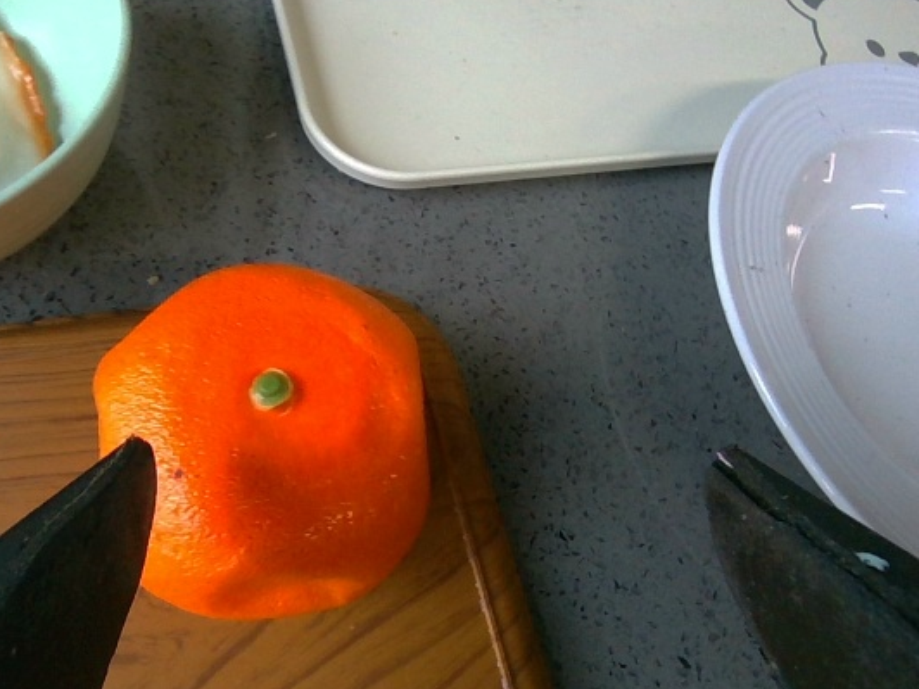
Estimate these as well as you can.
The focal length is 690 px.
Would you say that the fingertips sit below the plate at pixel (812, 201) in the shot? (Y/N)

Y

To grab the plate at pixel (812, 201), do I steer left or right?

right

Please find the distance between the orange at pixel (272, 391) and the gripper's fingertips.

around 35 millimeters

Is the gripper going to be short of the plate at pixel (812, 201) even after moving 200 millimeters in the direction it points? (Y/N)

N

